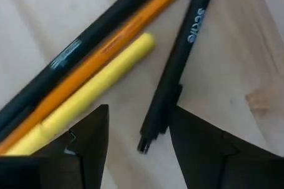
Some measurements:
Give the two-axis move, ignoring depth, that centers the gripper on the yellow marker at (x=91, y=91). Answer in cm. Digits only. Count right and up as positive.
(-2.6, +1.1)
Approach-axis distance from fingertips to the black pen at (x=170, y=83), please. Answer in cm. Digits only.
0.8
If you want to line up with the orange pencil at (x=106, y=51), is it a left or a right move?
left
In which direction and by how much should the end effector translate sideways to align with the black pen at (x=170, y=83) in cm? Digits only. Positive means right.
+1.7
